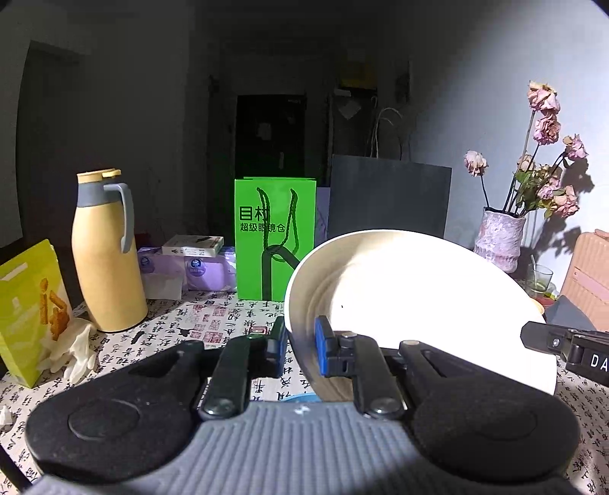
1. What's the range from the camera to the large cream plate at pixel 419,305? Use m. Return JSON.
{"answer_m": 0.22}
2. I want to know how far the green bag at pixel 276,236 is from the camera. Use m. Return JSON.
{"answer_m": 0.61}
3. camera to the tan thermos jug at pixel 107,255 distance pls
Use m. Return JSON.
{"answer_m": 0.43}
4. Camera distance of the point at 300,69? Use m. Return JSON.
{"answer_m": 4.03}
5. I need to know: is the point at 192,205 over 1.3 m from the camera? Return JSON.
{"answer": true}
